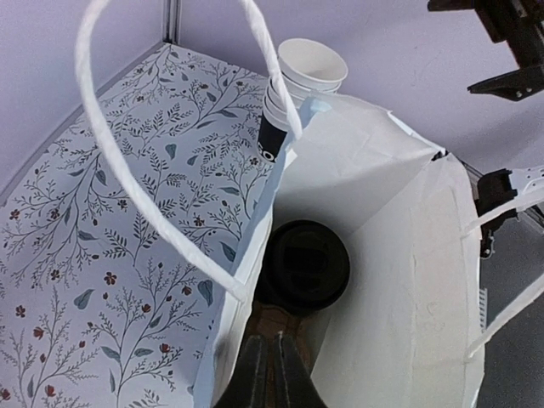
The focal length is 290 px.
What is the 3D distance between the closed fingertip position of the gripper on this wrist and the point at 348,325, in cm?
18.3

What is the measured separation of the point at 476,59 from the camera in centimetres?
43.0

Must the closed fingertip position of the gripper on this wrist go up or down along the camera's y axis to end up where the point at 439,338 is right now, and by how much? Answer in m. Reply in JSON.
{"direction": "down", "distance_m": 0.034}

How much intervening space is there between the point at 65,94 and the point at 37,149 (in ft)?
0.352

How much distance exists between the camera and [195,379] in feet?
0.935

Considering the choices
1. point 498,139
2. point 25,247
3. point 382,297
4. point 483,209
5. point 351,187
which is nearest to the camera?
point 382,297

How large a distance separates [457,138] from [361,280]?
0.542 metres

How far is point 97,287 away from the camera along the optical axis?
0.308 metres

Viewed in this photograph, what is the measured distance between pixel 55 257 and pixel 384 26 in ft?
2.202

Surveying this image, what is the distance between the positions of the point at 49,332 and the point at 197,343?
19.2 cm

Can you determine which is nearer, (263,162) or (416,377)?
(416,377)

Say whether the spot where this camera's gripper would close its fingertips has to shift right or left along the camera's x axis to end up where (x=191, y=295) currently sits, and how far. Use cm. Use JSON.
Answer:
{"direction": "left", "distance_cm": 9.6}

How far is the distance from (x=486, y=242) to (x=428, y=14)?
1.587 ft

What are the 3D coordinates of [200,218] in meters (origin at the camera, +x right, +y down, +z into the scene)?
(-0.095, 0.026, 0.391)

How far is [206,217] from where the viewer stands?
0.394 meters

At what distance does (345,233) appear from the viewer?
11.73 inches

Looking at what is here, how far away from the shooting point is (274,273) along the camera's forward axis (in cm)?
24.9

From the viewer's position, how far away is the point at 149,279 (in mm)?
332

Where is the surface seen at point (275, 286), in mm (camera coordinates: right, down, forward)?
(6, 78, 251)

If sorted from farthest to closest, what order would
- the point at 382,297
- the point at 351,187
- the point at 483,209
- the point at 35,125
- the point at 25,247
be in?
the point at 483,209 → the point at 35,125 → the point at 25,247 → the point at 351,187 → the point at 382,297

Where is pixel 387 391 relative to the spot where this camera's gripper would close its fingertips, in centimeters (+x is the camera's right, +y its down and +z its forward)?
(8.1, 8.0, 6.5)

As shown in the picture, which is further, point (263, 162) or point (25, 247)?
point (263, 162)

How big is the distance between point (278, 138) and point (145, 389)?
36.8cm

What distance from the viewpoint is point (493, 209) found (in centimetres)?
39.5

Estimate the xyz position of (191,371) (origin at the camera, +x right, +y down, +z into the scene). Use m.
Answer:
(-0.091, 0.199, 0.289)

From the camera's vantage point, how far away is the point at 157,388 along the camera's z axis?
10.57 inches

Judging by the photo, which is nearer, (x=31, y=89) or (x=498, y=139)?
(x=31, y=89)
